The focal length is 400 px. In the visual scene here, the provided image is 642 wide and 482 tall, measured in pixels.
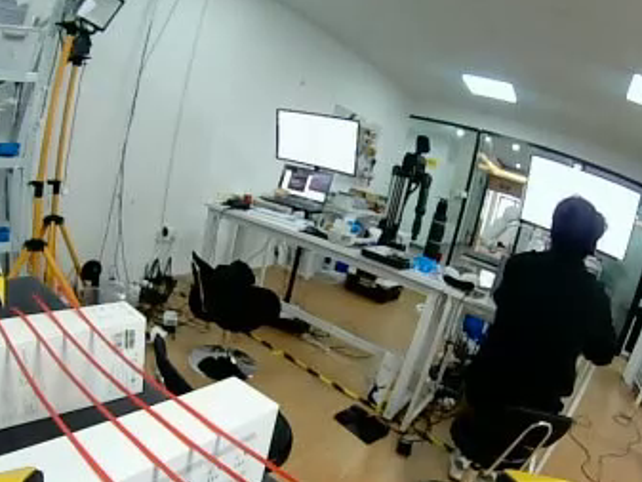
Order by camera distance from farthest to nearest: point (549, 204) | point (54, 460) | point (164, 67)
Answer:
point (164, 67), point (549, 204), point (54, 460)

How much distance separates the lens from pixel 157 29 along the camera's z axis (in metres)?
2.410

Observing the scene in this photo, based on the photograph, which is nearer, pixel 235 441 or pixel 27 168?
pixel 235 441

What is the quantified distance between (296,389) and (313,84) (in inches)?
124.44

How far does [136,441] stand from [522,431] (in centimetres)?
109.7

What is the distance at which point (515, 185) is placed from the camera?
209.55 inches

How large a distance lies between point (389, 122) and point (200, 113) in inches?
134.21

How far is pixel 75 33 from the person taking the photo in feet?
4.765

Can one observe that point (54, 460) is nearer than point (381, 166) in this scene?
Yes

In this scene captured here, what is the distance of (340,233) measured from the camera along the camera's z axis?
205.2 centimetres

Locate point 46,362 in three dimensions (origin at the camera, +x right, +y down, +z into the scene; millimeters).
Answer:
(-296, 124, 346)

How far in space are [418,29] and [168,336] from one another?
330.1 centimetres

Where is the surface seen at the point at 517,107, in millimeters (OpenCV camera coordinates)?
(2535, -1780, 4547)

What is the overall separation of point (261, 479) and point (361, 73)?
498.9 cm

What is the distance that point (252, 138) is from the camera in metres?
3.525

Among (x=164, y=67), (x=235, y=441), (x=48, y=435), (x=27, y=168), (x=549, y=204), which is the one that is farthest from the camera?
(x=164, y=67)

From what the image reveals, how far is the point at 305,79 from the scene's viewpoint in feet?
12.840

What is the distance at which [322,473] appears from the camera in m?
1.397

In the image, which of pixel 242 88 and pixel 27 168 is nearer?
pixel 27 168

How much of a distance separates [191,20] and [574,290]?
2.948 metres

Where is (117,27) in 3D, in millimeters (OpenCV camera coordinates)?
(-1265, -1479, 2145)

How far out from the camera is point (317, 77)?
4042 millimetres

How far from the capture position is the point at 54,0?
5.625 feet
